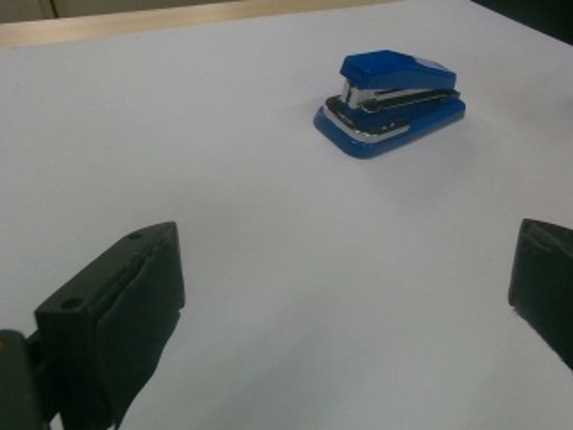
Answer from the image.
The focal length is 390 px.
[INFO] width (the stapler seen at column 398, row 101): 0.07m
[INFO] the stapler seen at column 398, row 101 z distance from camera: 0.28m
